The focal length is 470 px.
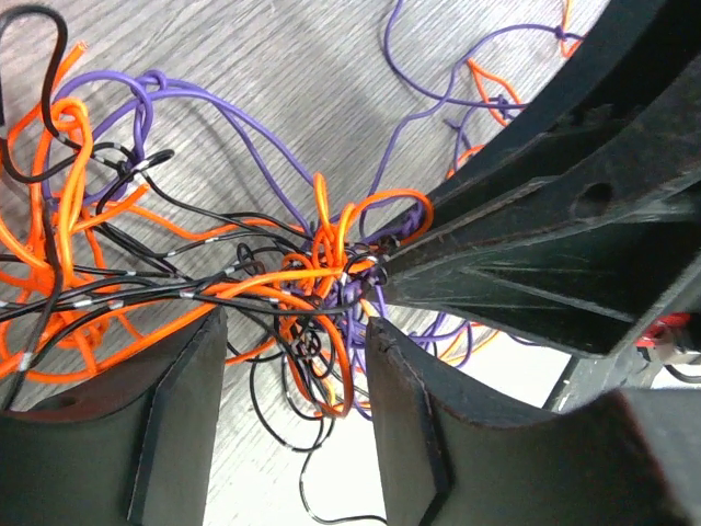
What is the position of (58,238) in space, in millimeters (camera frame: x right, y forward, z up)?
(-67, 102, 6)

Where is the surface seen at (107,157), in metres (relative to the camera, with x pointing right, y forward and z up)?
(-0.070, 0.130, 0.031)

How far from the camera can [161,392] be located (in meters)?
0.080

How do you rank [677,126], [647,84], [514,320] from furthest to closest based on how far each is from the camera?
[514,320] → [647,84] → [677,126]

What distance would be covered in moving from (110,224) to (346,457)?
0.450 feet

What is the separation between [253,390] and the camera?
0.554 ft

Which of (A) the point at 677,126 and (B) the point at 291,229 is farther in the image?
(B) the point at 291,229

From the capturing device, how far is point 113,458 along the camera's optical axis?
0.203 feet

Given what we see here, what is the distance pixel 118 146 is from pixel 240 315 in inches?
2.70

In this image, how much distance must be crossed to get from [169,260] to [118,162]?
36 millimetres

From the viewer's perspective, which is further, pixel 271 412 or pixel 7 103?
pixel 271 412

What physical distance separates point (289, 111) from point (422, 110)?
2.75 inches

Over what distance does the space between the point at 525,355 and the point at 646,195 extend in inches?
7.99

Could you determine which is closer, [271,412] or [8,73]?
[8,73]

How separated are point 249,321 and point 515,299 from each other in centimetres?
9.0

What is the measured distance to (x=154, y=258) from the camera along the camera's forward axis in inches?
5.46

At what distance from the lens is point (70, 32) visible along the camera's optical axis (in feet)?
0.400

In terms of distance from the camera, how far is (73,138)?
0.383 feet

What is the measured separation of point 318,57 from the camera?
175 millimetres

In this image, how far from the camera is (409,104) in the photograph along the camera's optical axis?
0.207 m

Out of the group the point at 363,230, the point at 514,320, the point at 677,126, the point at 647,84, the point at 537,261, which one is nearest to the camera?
the point at 677,126

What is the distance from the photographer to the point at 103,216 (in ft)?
0.393

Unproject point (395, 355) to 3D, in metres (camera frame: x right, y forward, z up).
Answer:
(0.009, 0.103, -0.020)
